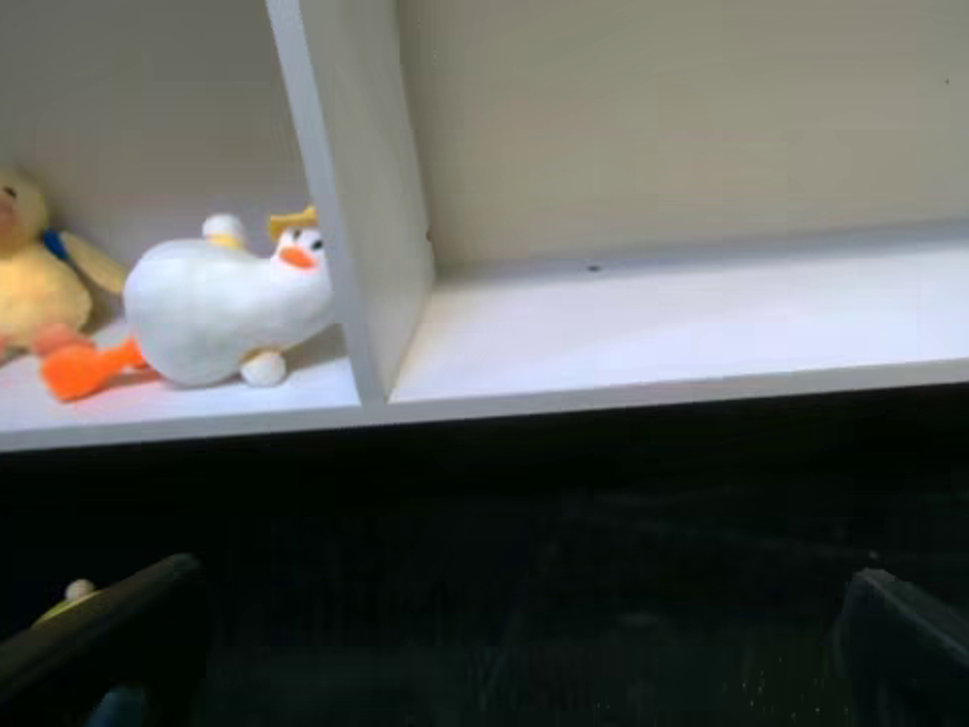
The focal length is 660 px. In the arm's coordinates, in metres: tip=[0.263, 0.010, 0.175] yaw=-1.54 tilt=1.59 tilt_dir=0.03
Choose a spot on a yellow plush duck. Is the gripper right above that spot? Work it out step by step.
Yellow plush duck: pixel (29, 303)
Going straight down, the gripper lands: below the picture
Gap right in the picture ≈ -0.316 m
Gap up in the picture ≈ 0.296 m
Picture right, in the arm's axes = (cos(yaw), sin(yaw)) = (cos(-1.54), sin(-1.54)) = (0.031, -1.000)
Picture up, in the arm's axes = (-sin(yaw), cos(yaw)) = (1.000, 0.031)
Move = gap right × picture right + gap up × picture up = -0.316 × (0.031, -1.000) + 0.296 × (1.000, 0.031) = (0.286, 0.325) m
New position = tip + move = (0.263, 0.010) + (0.286, 0.325) = (0.549, 0.335) m
Length of the move = √(0.286² + 0.325²) = 0.433 m
Lined up (within 0.02 m)? 0.433 ≥ 0.02, so no
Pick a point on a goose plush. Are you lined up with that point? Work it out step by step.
Goose plush: pixel (227, 305)
Going straight down, the gripper lands: below the picture
Gap right in the picture ≈ -0.158 m
Gap up in the picture ≈ 0.230 m
Picture right, in the arm's axes = (cos(yaw), sin(yaw)) = (cos(-1.54), sin(-1.54)) = (0.031, -1.000)
Picture up, in the arm's axes = (-sin(yaw), cos(yaw)) = (1.000, 0.031)
Move = gap right × picture right + gap up × picture up = -0.158 × (0.031, -1.000) + 0.230 × (1.000, 0.031) = (0.225, 0.165) m
New position = tip + move = (0.263, 0.010) + (0.225, 0.165) = (0.488, 0.175) m
Length of the move = √(0.225² + 0.165²) = 0.279 m
Lined up (within 0.02 m)? 0.279 ≥ 0.02, so no
